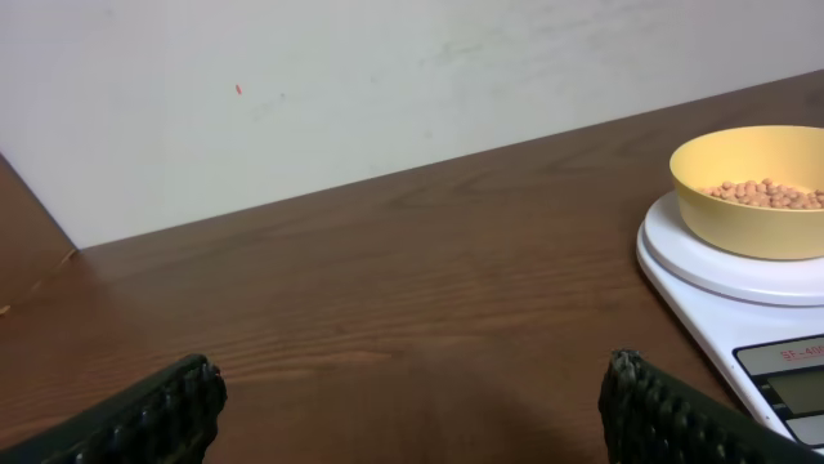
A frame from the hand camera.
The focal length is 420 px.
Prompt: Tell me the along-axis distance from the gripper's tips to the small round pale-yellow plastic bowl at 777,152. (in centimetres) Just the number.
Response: 23.0

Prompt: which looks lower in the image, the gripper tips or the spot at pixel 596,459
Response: the spot at pixel 596,459

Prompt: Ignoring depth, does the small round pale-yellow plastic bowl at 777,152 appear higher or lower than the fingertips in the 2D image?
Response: higher

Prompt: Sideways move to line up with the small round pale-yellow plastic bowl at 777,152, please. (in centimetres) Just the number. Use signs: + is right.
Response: 26.8

